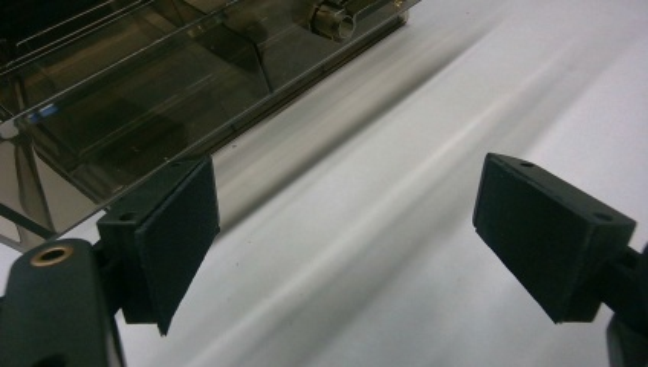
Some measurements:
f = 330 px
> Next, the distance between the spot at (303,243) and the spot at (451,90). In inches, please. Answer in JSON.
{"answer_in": 4.9}
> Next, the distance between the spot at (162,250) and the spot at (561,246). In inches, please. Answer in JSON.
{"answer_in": 3.4}
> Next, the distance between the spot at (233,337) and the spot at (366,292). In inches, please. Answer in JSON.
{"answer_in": 2.1}
